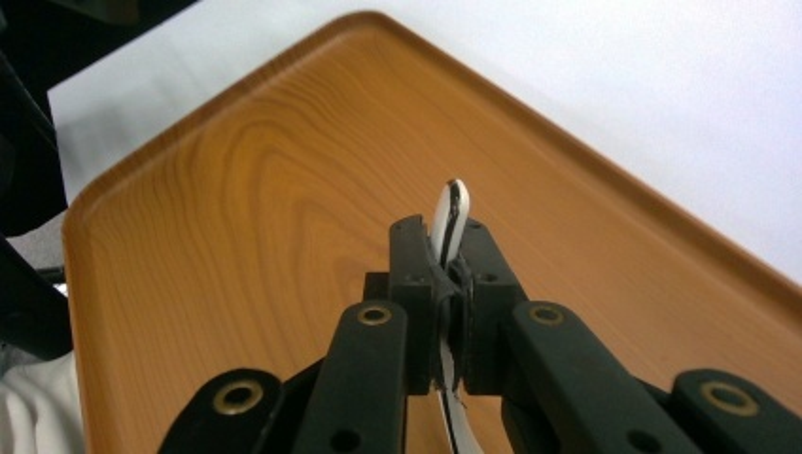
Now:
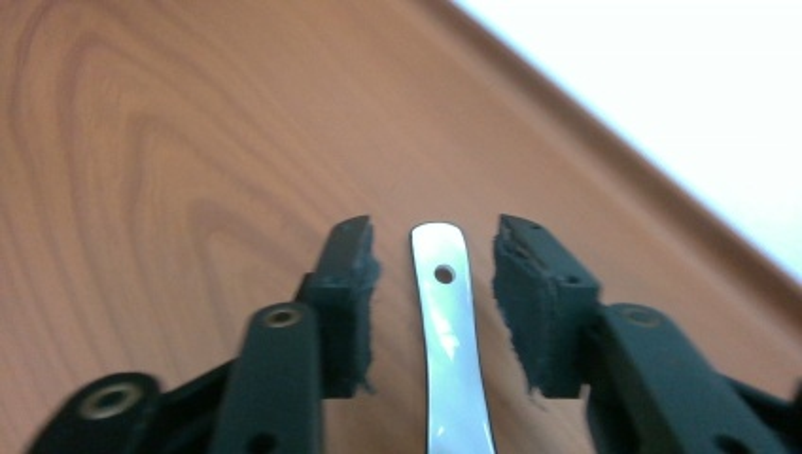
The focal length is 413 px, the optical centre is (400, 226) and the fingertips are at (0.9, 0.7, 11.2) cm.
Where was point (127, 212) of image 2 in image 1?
[294, 267]
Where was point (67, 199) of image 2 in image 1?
[255, 258]
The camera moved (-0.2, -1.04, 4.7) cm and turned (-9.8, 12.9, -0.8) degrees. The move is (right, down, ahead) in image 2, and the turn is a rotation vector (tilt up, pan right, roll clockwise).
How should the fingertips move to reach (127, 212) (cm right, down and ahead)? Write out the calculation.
In image 1: (294, 267)
Lens distortion: small
Corrected for the turn = (294, 267) rotated by (9.8, -12.9, 0.8) degrees = (187, 194)
Parallax in x = 187 - 127 = 60 px
Pixels from centre = 187 - 400 = -213 px
Depth = (focal length · move right - pixels from centre · move ahead) / parallax = (413 · (-0.2) - (-213) · 4.7) / 60 = (-82.6 - (-1001.1)) / 60 = 918.5 / 60 = 15.3 cm
Right of the camera = (x - centre x) · depth / focal length = (127 - 400) · 15.3 / 413 = -10.1 cm
Down from the camera = (y - centre y) · depth / focal length = (212 - 226) · 15.3 / 413 = -0.5 cm
Offset = (right, down, depth) - fingertips = (-10.1, -0.5, 15.3) - (0.9, 0.7, 11.2) = (-11.0, -1.2, 4.1) cm
Between the fingers? no
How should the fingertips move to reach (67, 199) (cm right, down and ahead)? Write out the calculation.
In image 1: (255, 258)
Lens distortion: small
Corrected for the turn = (255, 258) rotated by (9.8, -12.9, 0.8) degrees = (139, 183)
Parallax in x = 139 - 67 = 72 px
Pixels from centre = 139 - 400 = -261 px
Depth = (focal length · move right - pixels from centre · move ahead) / parallax = (413 · (-0.2) - (-261) · 4.7) / 72 = (-82.6 - (-1226.7)) / 72 = 1144.1 / 72 = 15.9 cm
Right of the camera ≈ -13.0 cm
Down from the camera ≈ -1.1 cm
Offset = (right, down, depth) - fingertips = (-13.0, -1.1, 15.9) - (0.9, 0.7, 11.2) = (-13.9, -1.8, 4.7) cm
Between the fingers? no
